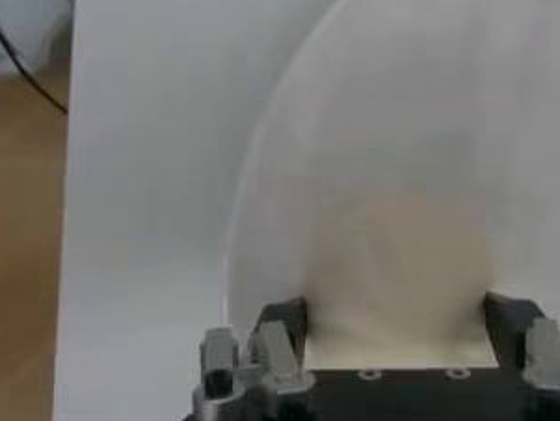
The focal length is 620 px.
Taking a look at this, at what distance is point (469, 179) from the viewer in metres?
0.240

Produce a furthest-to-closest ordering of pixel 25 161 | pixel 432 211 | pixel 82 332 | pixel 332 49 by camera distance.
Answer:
pixel 25 161
pixel 82 332
pixel 432 211
pixel 332 49

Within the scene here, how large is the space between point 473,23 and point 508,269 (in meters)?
0.100

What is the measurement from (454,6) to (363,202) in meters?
0.082

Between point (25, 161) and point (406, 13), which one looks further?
point (25, 161)

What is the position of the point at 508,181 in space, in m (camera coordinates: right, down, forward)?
(0.093, -0.011, 0.241)

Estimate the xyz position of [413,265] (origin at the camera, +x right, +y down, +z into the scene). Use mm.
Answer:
(56, 23, 254)

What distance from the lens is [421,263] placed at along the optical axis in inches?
10.01

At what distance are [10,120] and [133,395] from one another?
2.843 ft

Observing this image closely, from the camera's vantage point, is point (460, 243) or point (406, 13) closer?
point (406, 13)

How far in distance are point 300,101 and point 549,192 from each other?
0.360ft

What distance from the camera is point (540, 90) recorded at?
0.234 meters

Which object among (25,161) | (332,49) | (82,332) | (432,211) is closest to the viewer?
(332,49)

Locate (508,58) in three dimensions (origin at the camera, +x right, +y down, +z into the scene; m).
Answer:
(0.090, -0.060, 0.231)

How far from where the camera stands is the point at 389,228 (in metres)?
0.239

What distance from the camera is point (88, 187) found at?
0.840 ft

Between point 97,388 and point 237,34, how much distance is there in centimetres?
15.2

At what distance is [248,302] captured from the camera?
258 millimetres

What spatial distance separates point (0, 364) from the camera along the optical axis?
1.074 m

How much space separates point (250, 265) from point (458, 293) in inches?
3.49

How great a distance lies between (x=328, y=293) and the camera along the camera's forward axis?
10.22 inches

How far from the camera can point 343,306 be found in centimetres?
25.9

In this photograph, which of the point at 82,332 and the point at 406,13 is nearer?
the point at 406,13
